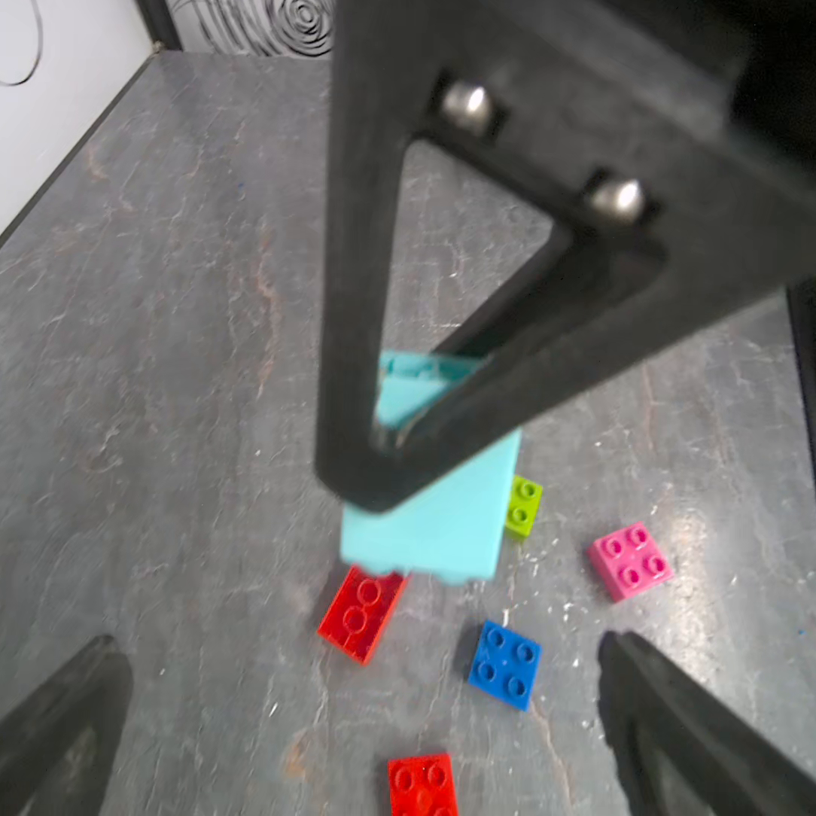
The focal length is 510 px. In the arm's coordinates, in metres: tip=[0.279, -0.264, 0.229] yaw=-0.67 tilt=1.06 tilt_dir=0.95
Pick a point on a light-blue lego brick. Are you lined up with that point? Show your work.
Light-blue lego brick: at (439, 535)
Spot straight below the gripper: (402, 703)
Offset right in the picture ≈ 0.015 m
Offset up in the picture ≈ 0.018 m
Picture right, in the arm's axes = (cos(yaw), sin(yaw)) = (cos(-0.67), sin(-0.67)) = (0.784, -0.621)
Picture up, in the arm's axes = (-sin(yaw), cos(yaw)) = (0.621, 0.784)
Move = offset right · picture right + offset up · picture up = 0.015 · (0.784, -0.621) + 0.018 · (0.621, 0.784) = (0.023, 0.005) m
Goal = tip + move = (0.279, -0.264) + (0.023, 0.005) = (0.302, -0.259) m
Length of the move = √(0.023² + 0.005²) = 0.024 m
Lined up (within 0.02 m)? 0.024 ≥ 0.02, so no
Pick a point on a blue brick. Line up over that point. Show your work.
Blue brick: at (505, 660)
Spot straight below the gripper: (402, 703)
Offset right in the picture ≈ 0.056 m
Offset up in the picture ≈ 0.018 m
Picture right, in the arm's axes = (cos(yaw), sin(yaw)) = (cos(-0.67), sin(-0.67)) = (0.784, -0.621)
Picture up, in the arm's axes = (-sin(yaw), cos(yaw)) = (0.621, 0.784)
Move = offset right · picture right + offset up · picture up = 0.056 · (0.784, -0.621) + 0.018 · (0.621, 0.784) = (0.055, -0.021) m
Goal = tip + move = (0.279, -0.264) + (0.055, -0.021) = (0.334, -0.285) m
Length of the move = √(0.055² + (-0.021)²) = 0.059 m
Lined up before the move (within 0.02 m)? 0.059 ≥ 0.02, so no
